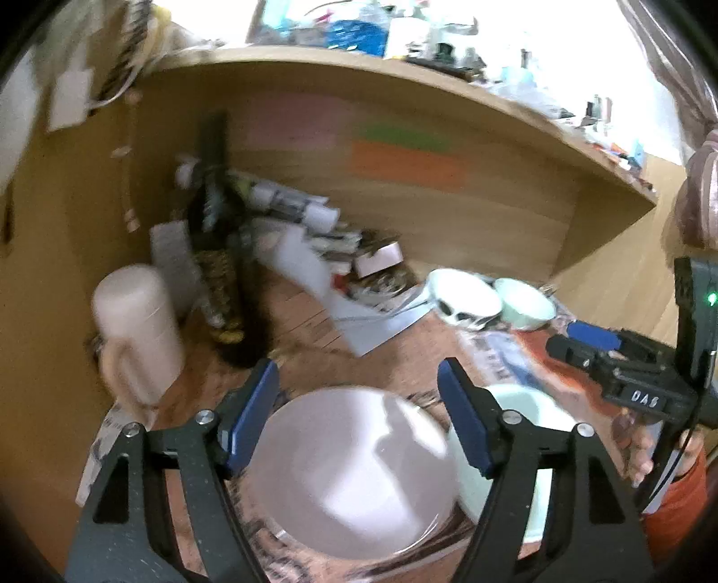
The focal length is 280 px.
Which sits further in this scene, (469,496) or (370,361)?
(370,361)

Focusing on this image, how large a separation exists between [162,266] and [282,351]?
0.186m

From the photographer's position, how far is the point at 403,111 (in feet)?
1.225

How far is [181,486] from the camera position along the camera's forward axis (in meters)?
0.158

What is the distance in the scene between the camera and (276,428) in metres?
0.191

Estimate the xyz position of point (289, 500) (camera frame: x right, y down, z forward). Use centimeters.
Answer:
(-5.6, 17.0, 16.7)

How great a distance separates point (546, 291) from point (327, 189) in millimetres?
546

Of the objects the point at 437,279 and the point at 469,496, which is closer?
the point at 469,496

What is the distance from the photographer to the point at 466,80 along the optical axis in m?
0.185

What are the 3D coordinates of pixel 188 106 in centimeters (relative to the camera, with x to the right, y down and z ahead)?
(-24.5, -26.2, 27.3)

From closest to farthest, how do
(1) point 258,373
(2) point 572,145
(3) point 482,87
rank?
(1) point 258,373 → (3) point 482,87 → (2) point 572,145

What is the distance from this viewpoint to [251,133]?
370 millimetres

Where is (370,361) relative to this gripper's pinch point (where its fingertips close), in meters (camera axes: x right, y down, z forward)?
(0.015, 0.058, 0.215)

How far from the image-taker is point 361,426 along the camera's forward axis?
0.228 meters

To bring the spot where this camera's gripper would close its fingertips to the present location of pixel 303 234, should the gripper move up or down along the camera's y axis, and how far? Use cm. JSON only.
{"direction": "up", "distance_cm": 10.4}

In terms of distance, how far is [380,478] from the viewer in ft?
0.661

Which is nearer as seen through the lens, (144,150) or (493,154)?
(144,150)

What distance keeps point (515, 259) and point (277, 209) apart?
498 millimetres

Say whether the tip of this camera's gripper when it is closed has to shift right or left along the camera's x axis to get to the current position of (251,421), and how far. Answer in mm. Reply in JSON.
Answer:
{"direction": "left", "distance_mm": 34}

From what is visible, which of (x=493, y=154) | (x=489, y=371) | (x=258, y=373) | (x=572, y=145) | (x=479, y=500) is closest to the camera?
(x=258, y=373)

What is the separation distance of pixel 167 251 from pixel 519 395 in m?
0.447

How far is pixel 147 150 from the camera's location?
8.25 inches

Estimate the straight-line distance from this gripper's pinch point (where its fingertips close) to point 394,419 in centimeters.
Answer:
13.1

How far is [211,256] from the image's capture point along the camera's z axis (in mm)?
227

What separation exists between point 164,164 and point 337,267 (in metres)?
0.281

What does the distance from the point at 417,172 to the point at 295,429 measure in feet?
1.373

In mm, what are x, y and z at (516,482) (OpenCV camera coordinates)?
(37, 46, 45)
